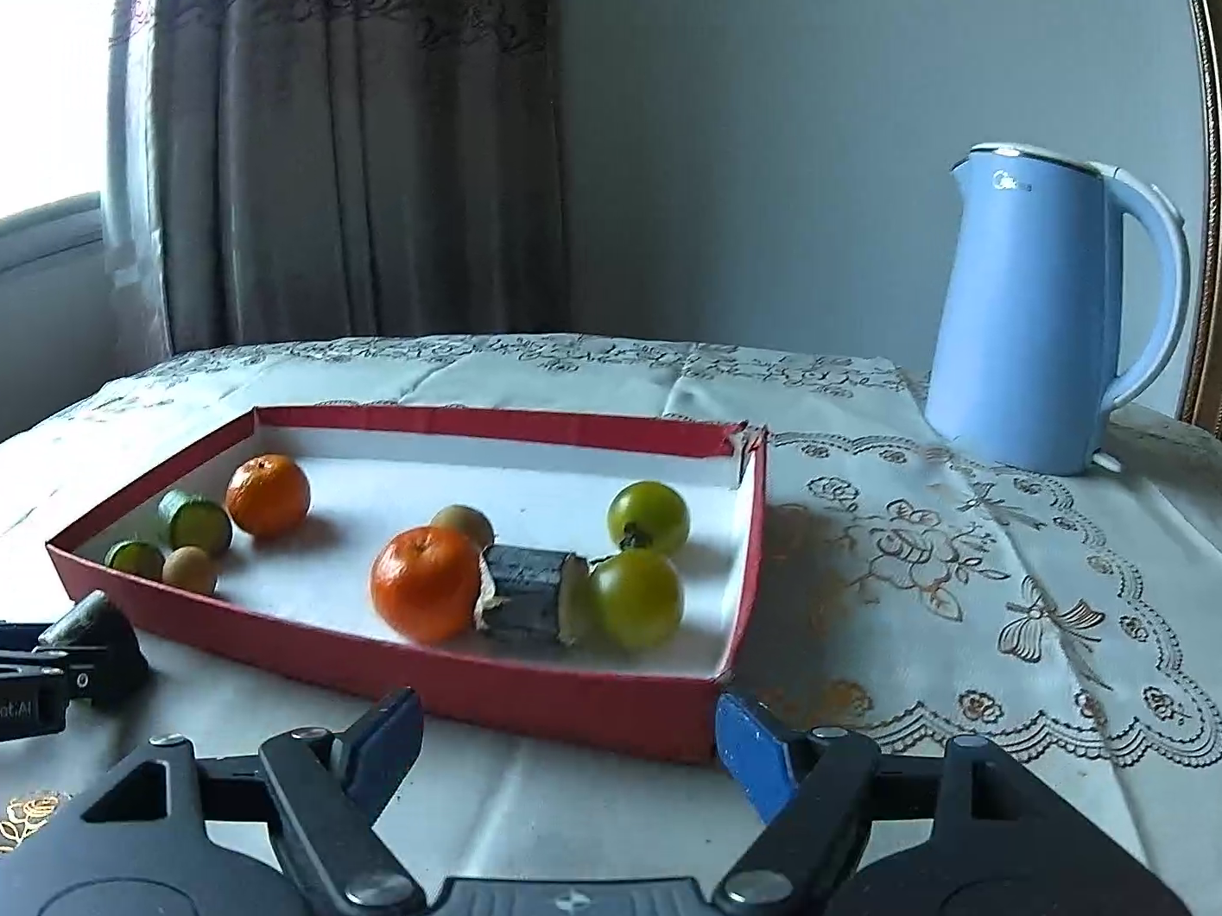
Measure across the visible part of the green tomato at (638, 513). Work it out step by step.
Actual span ≈ 3.4 cm
Opposite edges: (609, 508), (689, 523)
Span in the image = √((689 − 609)² + (523 − 508)²) = 81 px
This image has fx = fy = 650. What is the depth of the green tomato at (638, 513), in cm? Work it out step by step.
Distance = focal length × actual span ÷ span in the image = 650 × 3.4 ÷ 81 = 27.3 cm
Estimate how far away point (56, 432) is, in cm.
51.6
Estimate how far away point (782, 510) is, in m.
0.32
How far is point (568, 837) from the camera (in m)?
0.17
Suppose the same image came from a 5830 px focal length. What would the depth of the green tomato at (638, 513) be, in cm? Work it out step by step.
Distance = focal length × actual span ÷ span in the image = 5830 × 3.4 ÷ 81 = 244.7 cm
